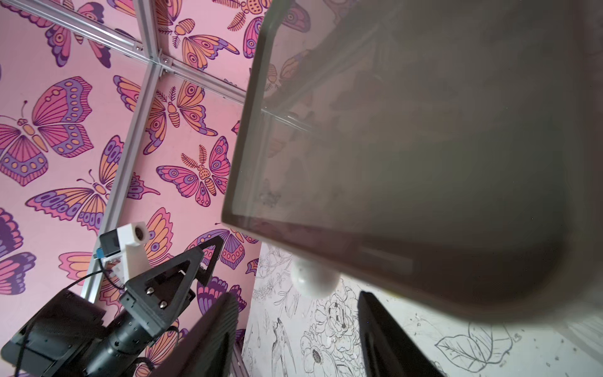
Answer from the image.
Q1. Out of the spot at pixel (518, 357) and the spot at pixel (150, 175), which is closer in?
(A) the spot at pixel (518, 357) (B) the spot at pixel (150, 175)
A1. A

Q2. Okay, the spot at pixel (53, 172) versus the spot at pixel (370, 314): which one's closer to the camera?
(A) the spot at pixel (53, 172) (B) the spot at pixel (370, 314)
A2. B

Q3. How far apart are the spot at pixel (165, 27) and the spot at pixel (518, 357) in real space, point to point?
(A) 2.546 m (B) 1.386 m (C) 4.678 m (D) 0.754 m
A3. D

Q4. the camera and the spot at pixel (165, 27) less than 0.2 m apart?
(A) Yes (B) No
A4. B

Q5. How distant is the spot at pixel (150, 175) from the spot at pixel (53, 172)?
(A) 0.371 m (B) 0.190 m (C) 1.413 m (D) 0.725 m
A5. B

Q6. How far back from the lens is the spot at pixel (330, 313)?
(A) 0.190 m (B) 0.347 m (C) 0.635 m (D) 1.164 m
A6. B

